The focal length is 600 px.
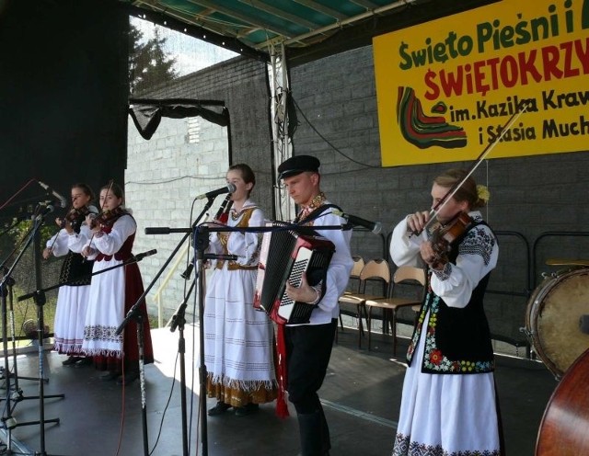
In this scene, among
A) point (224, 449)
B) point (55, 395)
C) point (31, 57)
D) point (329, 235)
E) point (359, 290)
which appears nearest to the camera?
point (329, 235)

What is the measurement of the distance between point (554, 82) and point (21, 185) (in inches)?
187

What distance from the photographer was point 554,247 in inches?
205

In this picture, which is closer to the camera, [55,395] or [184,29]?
[55,395]

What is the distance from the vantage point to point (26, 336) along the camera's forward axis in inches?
239

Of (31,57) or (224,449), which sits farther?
(31,57)

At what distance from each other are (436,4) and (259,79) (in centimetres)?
222

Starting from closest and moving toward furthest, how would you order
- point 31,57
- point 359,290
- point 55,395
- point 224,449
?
point 224,449 < point 55,395 < point 31,57 < point 359,290

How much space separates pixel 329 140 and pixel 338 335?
89.5 inches

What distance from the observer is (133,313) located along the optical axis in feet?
8.77

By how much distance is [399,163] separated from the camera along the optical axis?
248 inches

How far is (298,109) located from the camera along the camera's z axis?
7.35 metres

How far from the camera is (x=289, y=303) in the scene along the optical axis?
9.15 ft

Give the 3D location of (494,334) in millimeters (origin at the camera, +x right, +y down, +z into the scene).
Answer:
(1870, 993, 5625)

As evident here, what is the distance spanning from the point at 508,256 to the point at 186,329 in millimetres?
3865

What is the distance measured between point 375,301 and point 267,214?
69.3 inches

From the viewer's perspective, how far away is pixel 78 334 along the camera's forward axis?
17.9 ft

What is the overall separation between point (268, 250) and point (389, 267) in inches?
145

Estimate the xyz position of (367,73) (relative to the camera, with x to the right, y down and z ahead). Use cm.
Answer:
(80, -169, 656)

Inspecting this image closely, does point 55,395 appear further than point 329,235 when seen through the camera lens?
Yes

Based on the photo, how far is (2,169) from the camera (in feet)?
17.8

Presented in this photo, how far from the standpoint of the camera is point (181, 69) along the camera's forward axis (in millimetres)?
6363

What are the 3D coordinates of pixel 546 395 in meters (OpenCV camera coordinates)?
(1.87, 1.25, 4.48)
